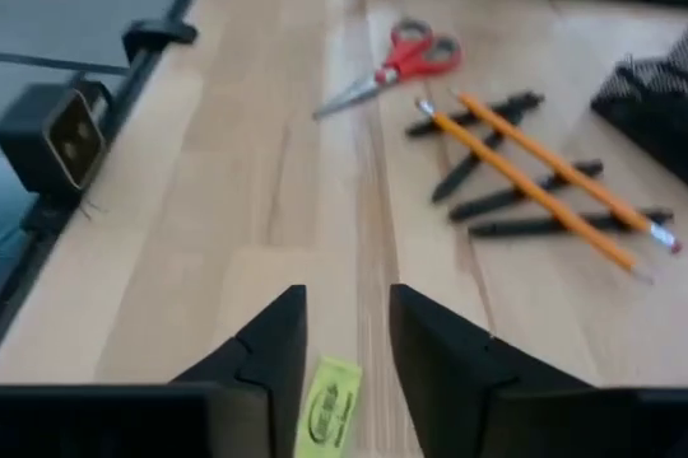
- How far away is the small yellow-green pack located at (325, 415) from the hand's fingertips?
(a) 8.9 centimeters
(b) 18.0 centimeters
(c) 2.1 centimeters
(d) 4.4 centimeters
- a
- How far across, left or right, is the orange pencil located at (619, 208) from the jaws?
(a) right by 18.4 centimeters
(b) left by 18.4 centimeters
- a
- Is the red-handled scissors located at (424, 56) beyond where the jaws end up after a 16 centimeters advance along their pointing direction?
(a) No
(b) Yes
- b
- If I want the fingers aimed exactly at the red-handled scissors located at (424, 56), how do I shift them without going forward?
(a) left by 9.6 centimeters, then down by 7.4 centimeters
(b) right by 9.6 centimeters, then up by 7.4 centimeters
(c) right by 9.6 centimeters, then down by 7.4 centimeters
(d) left by 9.6 centimeters, then up by 7.4 centimeters
- b
- Is the orange pencil located at (619, 208) beyond where the jaws end up after a 20 centimeters advance along their pointing direction?
(a) No
(b) Yes
- a
